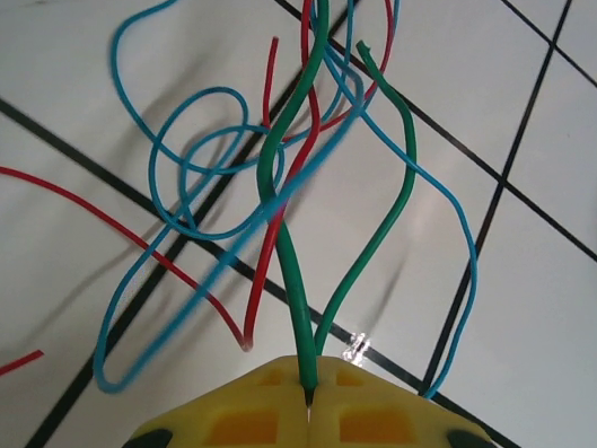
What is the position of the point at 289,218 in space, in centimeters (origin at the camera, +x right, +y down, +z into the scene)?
(-0.3, -0.2, 15.6)

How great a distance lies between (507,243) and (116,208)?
156 millimetres

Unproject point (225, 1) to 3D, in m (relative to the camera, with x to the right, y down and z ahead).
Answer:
(-0.028, -0.084, 0.167)

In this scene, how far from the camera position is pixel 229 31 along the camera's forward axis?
165 millimetres

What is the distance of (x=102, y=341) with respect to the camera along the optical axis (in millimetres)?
126

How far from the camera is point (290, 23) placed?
6.94 inches

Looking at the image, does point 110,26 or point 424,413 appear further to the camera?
point 110,26

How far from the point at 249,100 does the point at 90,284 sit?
0.269ft

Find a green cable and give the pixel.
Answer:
(283, 234)

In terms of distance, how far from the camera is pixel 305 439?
63 millimetres

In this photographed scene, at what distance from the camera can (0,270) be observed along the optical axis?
0.12 meters

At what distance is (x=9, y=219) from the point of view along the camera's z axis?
0.12m

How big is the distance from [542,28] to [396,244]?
0.16 metres

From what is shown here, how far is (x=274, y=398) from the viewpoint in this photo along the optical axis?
0.07 metres

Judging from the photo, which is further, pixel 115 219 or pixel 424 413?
pixel 115 219

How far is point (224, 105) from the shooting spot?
15.7 centimetres

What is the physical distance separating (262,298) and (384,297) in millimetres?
46

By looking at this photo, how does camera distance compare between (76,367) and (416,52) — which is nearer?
(76,367)
